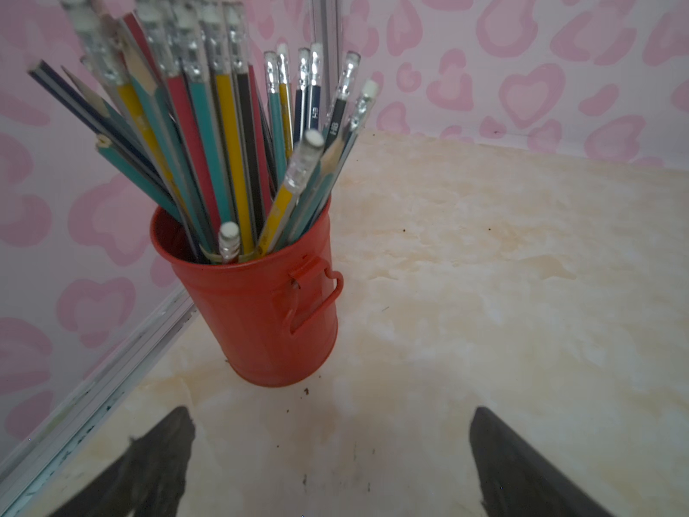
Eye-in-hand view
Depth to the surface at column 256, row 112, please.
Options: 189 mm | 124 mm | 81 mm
124 mm
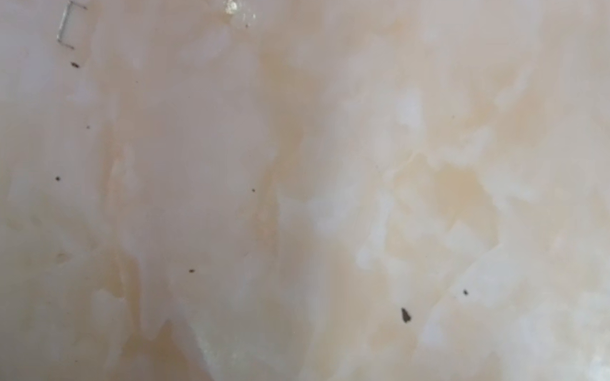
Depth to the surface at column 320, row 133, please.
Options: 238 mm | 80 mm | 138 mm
138 mm
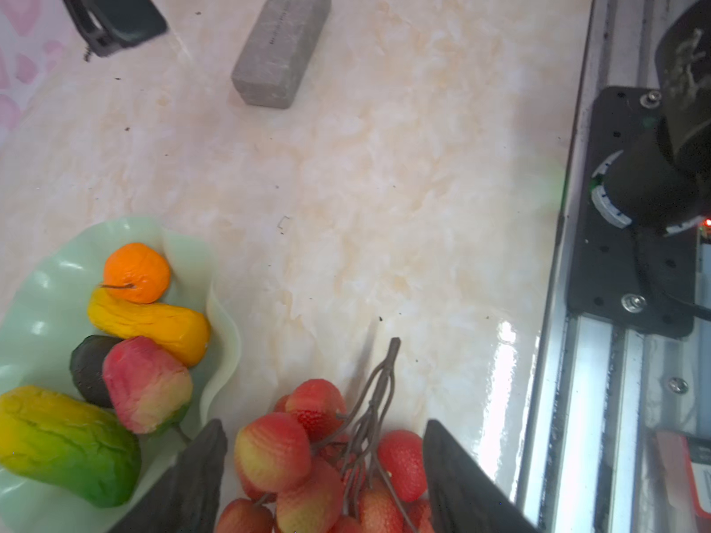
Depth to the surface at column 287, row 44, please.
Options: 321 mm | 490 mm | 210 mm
321 mm
